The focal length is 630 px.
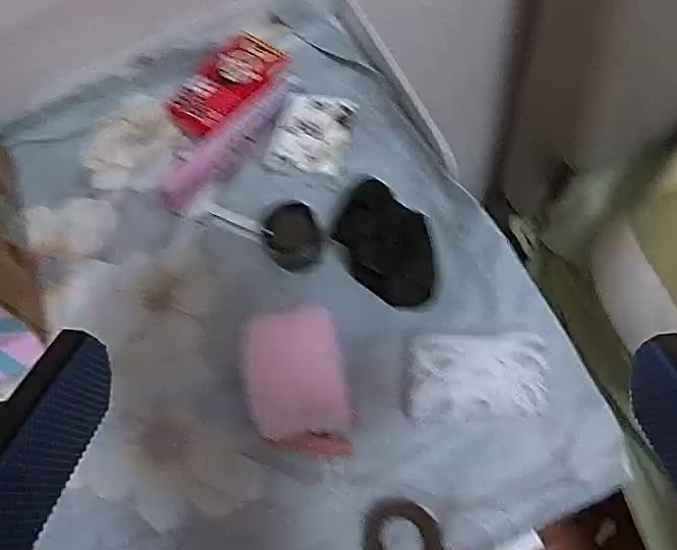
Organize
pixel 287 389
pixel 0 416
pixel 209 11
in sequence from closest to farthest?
1. pixel 0 416
2. pixel 287 389
3. pixel 209 11

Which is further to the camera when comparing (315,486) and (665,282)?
(665,282)

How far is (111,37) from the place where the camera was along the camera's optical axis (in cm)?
41.1

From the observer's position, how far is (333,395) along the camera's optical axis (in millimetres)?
325

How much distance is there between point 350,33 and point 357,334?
227mm

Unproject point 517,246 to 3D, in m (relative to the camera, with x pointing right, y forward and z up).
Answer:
(0.246, 0.838, 0.034)

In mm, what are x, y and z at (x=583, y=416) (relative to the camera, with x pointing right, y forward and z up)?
(136, 331, -85)

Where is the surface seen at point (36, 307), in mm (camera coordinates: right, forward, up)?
(-199, 382, -29)

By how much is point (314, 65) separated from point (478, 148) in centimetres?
34.8

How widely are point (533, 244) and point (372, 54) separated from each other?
45.0 cm

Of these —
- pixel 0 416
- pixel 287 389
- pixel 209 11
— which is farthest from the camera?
pixel 209 11

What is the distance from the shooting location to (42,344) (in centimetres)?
37.3

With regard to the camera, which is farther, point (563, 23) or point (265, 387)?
point (563, 23)

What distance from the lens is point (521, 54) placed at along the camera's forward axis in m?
0.611

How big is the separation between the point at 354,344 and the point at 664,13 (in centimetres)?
34.8

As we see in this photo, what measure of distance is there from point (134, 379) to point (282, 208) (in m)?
0.142

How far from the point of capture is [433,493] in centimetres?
33.0

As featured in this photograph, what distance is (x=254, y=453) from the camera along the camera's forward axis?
0.349 m

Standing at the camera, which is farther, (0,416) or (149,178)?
(149,178)

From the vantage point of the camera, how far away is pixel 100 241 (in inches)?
16.24

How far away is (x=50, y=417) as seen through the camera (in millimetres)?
94

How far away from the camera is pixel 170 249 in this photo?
1.321 ft

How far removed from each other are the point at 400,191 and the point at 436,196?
0.92 inches
